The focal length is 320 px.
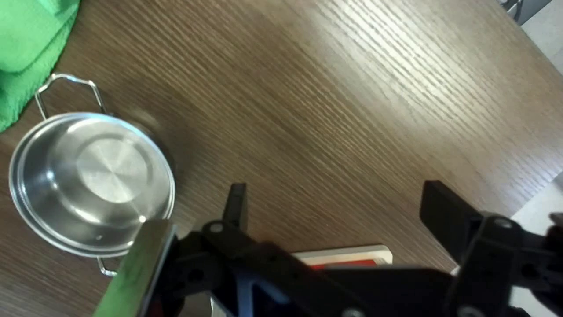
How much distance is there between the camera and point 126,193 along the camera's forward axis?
0.24 m

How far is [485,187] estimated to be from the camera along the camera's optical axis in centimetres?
25.9

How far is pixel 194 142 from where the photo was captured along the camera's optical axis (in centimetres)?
23.1

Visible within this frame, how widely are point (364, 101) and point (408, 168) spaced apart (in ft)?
0.21

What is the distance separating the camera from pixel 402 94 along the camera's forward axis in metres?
0.23

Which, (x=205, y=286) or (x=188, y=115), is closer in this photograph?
(x=205, y=286)

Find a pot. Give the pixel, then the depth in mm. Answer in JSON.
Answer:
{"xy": [92, 182], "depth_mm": 234}

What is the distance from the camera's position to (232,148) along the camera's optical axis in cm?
23.4

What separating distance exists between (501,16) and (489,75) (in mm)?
40

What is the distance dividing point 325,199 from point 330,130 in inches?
2.15

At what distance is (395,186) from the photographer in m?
0.25

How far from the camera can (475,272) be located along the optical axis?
0.277 ft

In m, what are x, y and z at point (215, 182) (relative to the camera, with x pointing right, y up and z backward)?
(-0.050, -0.017, -0.241)

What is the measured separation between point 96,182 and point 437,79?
0.839ft

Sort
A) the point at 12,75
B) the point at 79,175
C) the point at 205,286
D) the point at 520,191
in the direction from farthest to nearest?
the point at 520,191 > the point at 79,175 > the point at 12,75 > the point at 205,286

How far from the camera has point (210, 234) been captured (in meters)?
0.11

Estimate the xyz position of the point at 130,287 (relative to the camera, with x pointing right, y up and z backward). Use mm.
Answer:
(-40, -34, -85)

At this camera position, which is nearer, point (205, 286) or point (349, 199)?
point (205, 286)
